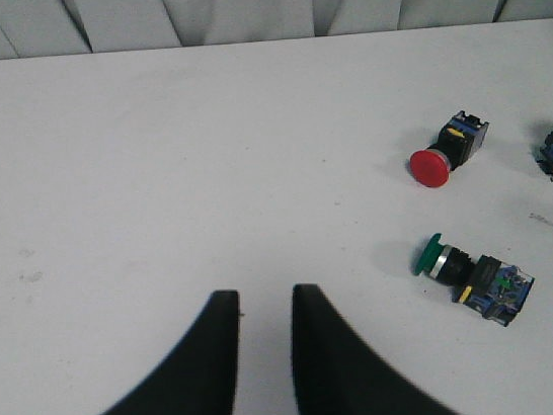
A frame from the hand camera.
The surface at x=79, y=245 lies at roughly 17.6 inches from the camera.
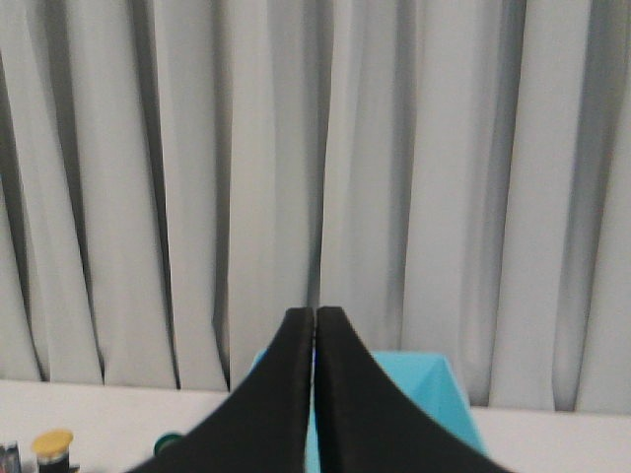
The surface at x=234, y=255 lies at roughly 25.6 inches from the camera.
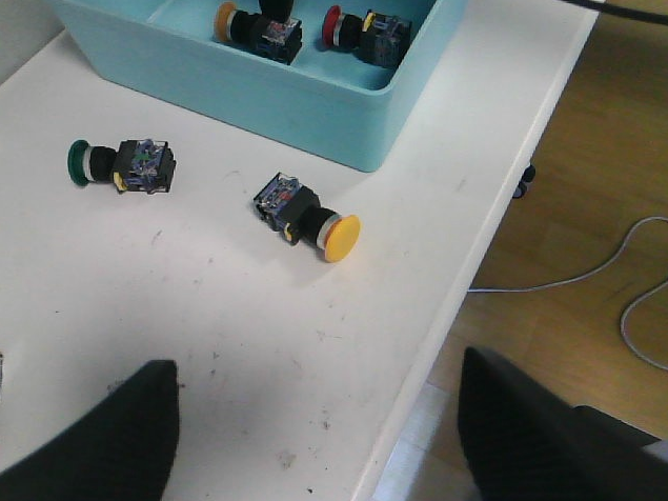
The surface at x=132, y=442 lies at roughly 3.4 inches from the camera.
